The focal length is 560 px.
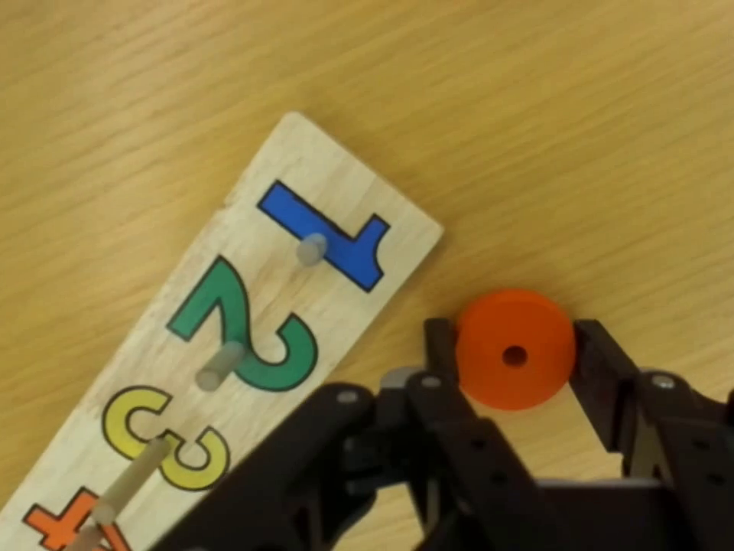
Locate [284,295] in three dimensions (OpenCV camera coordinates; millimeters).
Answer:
(-23, 6, 163)

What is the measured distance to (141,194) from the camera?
17.1 cm

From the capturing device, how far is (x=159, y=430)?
0.177 metres

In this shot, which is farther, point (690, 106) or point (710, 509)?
point (690, 106)

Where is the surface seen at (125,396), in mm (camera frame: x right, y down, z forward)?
(-72, 36, 175)

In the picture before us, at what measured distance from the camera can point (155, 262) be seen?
0.176 metres

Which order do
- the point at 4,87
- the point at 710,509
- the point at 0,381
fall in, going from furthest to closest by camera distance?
the point at 0,381
the point at 4,87
the point at 710,509

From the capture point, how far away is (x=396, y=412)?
12.2 cm

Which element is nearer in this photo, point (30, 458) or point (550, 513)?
point (550, 513)

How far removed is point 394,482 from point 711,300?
0.375ft

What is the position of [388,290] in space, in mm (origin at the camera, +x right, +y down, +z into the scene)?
(6, 4, 160)

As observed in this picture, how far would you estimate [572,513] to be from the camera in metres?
0.086

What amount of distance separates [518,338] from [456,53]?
81 mm

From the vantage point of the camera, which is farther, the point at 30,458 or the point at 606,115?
the point at 30,458

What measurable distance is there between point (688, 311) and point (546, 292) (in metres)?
0.044

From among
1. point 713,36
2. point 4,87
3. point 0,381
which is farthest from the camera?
point 0,381

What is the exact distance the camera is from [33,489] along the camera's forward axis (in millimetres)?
186

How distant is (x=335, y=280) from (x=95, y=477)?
10.0 centimetres

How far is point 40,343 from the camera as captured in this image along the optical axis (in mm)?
187

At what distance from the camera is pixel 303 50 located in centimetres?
15.7

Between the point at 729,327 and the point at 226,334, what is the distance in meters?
0.153

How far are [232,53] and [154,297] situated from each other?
76 mm

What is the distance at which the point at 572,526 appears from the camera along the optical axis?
83 mm
